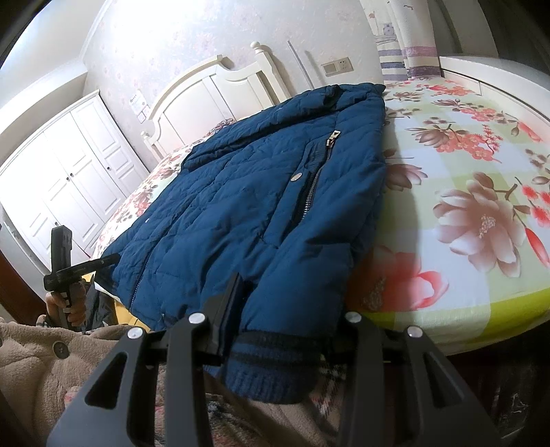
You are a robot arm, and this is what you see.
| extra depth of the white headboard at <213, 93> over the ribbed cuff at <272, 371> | 1.22m. |
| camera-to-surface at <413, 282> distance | 0.10m. |
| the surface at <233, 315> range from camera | 0.08m. |
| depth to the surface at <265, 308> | 0.08m. |
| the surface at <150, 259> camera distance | 0.22m. |
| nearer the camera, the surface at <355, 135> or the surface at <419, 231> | The surface at <419, 231>. |
